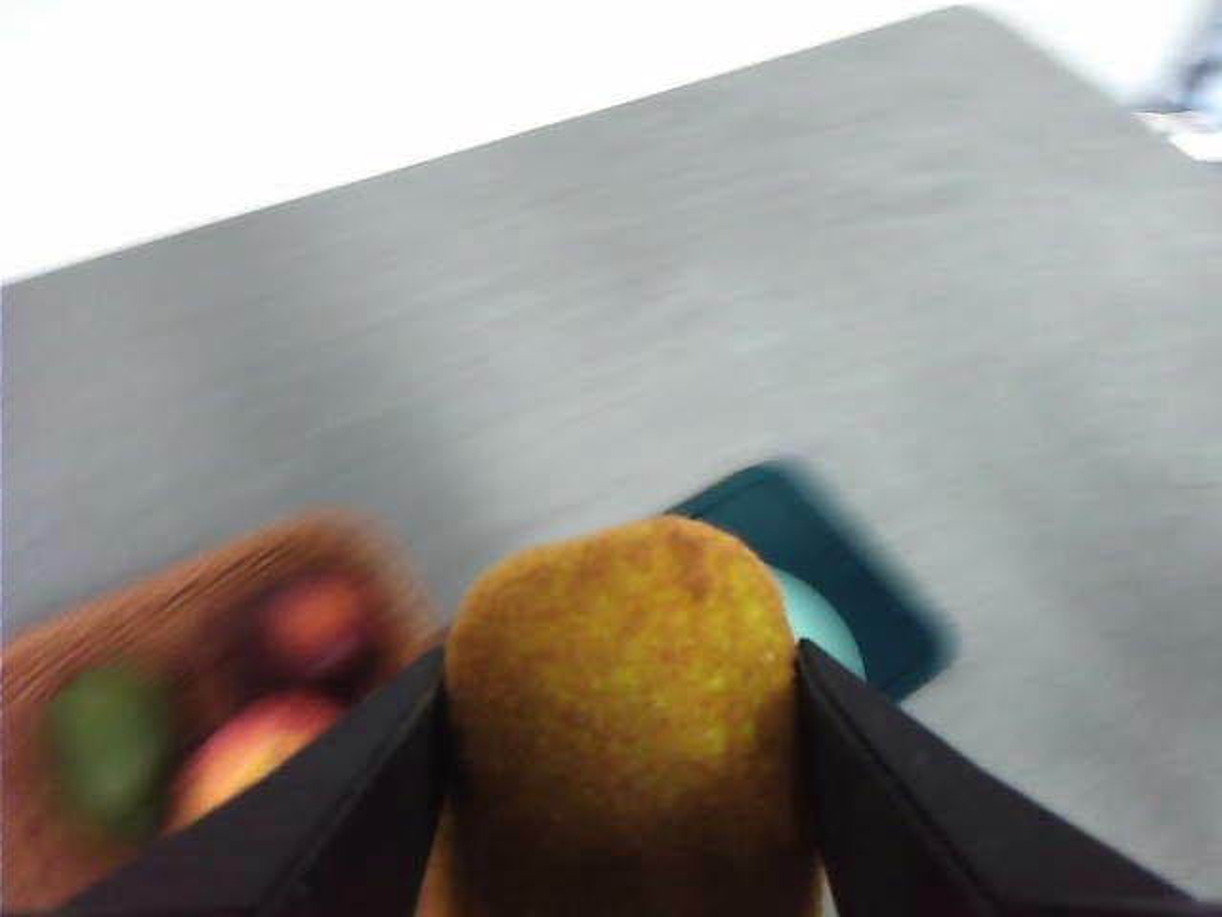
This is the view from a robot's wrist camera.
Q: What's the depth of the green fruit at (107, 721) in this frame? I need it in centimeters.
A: 36.6 cm
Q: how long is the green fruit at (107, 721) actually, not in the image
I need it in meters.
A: 0.069 m
